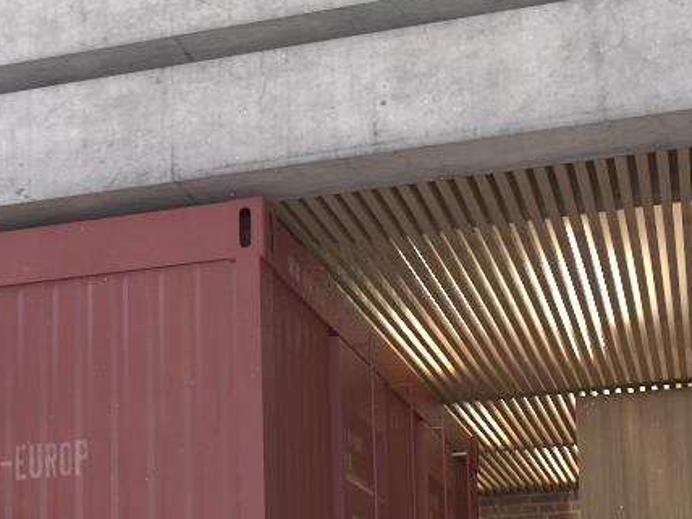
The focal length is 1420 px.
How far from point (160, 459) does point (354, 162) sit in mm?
1260

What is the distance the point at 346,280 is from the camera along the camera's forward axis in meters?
6.47

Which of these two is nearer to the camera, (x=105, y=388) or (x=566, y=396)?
(x=105, y=388)

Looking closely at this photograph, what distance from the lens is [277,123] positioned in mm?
5192

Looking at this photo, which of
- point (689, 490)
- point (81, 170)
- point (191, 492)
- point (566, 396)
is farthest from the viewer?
point (566, 396)

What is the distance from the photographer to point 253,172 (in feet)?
17.0

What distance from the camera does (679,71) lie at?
192 inches

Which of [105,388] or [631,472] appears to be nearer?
[105,388]

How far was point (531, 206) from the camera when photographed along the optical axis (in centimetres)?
562

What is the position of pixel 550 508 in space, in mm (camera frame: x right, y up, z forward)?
(1798, -2171, 12338)

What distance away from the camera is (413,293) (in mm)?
6647

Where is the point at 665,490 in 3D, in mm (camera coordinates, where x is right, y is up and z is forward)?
(1870, -1347, 8271)

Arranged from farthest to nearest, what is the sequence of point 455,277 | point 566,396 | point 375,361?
point 566,396 → point 375,361 → point 455,277

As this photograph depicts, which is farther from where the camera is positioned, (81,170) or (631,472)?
(631,472)

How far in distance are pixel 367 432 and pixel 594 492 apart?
2.35 m

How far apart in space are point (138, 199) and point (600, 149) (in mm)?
1688

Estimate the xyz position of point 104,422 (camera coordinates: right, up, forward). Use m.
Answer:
(-0.89, -0.59, 5.15)

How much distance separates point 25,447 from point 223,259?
102cm

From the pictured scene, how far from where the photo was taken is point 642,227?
6622 mm

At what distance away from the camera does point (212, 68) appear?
17.5 feet

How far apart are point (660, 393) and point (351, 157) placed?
13.1 feet

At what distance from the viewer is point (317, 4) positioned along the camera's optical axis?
17.4 ft

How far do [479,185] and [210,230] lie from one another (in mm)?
1007
